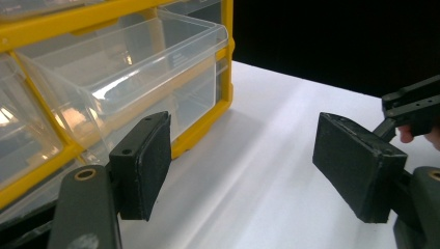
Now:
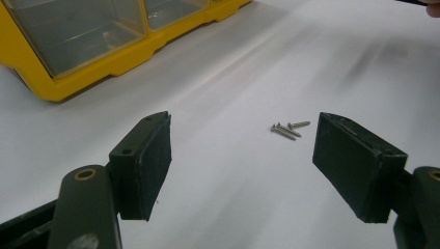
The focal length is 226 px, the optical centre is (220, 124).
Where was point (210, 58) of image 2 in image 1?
[179, 216]
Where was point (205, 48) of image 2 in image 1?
[175, 197]
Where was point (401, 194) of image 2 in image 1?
on the gripper
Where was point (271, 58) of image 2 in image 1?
[246, 208]
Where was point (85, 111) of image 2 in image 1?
out of view
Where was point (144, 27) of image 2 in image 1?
hidden
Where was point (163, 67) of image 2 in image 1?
[126, 239]
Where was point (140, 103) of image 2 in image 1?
out of view
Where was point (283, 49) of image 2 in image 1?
[259, 189]
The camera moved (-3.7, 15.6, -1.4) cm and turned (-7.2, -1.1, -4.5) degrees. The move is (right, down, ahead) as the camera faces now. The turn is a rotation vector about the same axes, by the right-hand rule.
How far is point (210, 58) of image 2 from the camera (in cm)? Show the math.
Match in image 1: (179, 216)
Lens distortion: small
Corrected for the turn = (179, 216) rotated by (7.2, 1.1, 4.5) degrees = (179, 181)
Parallax in y = 181 - 58 = 123 px
Pixels from centre = 181 - 124 = 57 px
Depth = (focal length · move down - pixels from centre · move ahead) / parallax = (226 · 15.6 - 57 · (-1.4)) / 123 = (3525.6 - (-79.8)) / 123 = 3605.4 / 123 = 29.3 cm
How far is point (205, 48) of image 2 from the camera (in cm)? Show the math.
Match in image 1: (175, 197)
Lens distortion: small
Corrected for the turn = (175, 197) rotated by (7.2, 1.1, 4.5) degrees = (177, 163)
Parallax in y = 163 - 48 = 115 px
Pixels from centre = 163 - 124 = 39 px
Depth = (focal length · move down - pixels from centre · move ahead) / parallax = (226 · 15.6 - 39 · (-1.4)) / 115 = (3525.6 - (-54.6)) / 115 = 3580.2 / 115 = 31.1 cm
